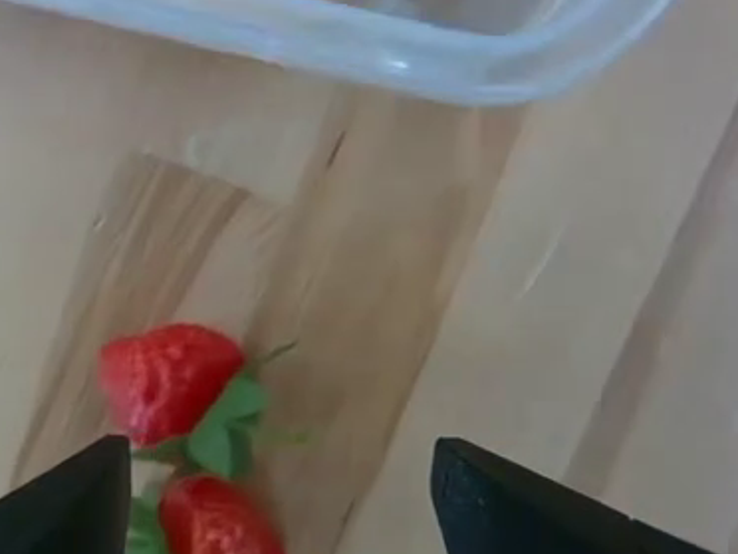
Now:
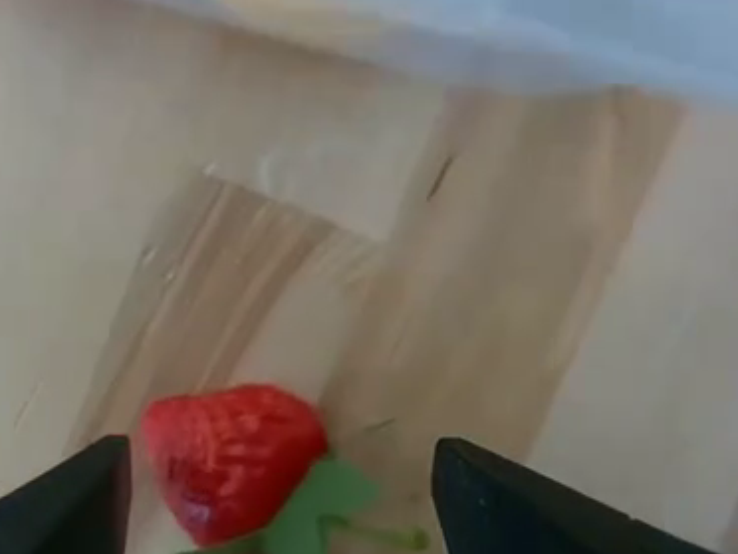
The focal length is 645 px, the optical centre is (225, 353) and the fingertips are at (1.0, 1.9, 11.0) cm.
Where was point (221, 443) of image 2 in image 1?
[151, 369]
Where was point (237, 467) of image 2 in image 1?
[164, 386]
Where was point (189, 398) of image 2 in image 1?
[133, 337]
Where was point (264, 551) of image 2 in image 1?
[188, 448]
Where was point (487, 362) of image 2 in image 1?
[382, 297]
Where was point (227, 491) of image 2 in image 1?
[157, 405]
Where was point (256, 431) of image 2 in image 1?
[179, 359]
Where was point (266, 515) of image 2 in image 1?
[190, 422]
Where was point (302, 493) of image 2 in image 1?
[219, 404]
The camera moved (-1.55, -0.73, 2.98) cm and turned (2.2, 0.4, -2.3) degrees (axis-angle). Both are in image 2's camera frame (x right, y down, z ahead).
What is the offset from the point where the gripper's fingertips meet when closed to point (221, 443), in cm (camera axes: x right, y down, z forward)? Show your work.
Same point in image 1: (151, 369)
Lens distortion: small
Corrected for the turn = (151, 369) rotated by (-2.2, -0.4, 2.3) degrees = (145, 391)
Parallax in x = 145 - 221 = -76 px
Pixels from centre = 145 - 225 = -80 px
Depth = (focal length * move right - pixels from centre * move ahead) / parallax = (645 * (-1.55) - (-80) * 2.98) / (-76) = (-999.75 - (-238.4)) / (-76) = -761.35 / (-76) = 10.0 cm
Right of the camera = (x - centre x) * depth / focal length = (221 - 225) * 10.0 / 645 = -0.1 cm
Down from the camera = (y - centre y) * depth / focal length = (443 - 353) * 10.0 / 645 = 1.4 cm
Offset = (right, down, depth) - fingertips = (-0.1, 1.4, 10.0) - (1.0, 1.9, 11.0) = (-1.1, -0.5, -1.0) cm
Between the fingers? yes
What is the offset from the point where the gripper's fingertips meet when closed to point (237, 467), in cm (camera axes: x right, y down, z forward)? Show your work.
Same point in image 1: (164, 386)
Lens distortion: small
Corrected for the turn = (164, 386) rotated by (-2.2, -0.4, 2.3) degrees = (158, 408)
Parallax in x = 158 - 237 = -79 px
Pixels from centre = 158 - 225 = -67 px
Depth = (focal length * move right - pixels from centre * move ahead) / parallax = (645 * (-1.55) - (-67) * 2.98) / (-79) = (-999.75 - (-199.66)) / (-79) = -800.09 / (-79) = 10.1 cm
Right of the camera = (x - centre x) * depth / focal length = (237 - 225) * 10.1 / 645 = 0.2 cm
Down from the camera = (y - centre y) * depth / focal length = (467 - 353) * 10.1 / 645 = 1.8 cm
Offset = (right, down, depth) - fingertips = (0.2, 1.8, 10.1) - (1.0, 1.9, 11.0) = (-0.8, -0.1, -0.9) cm
Between the fingers? yes
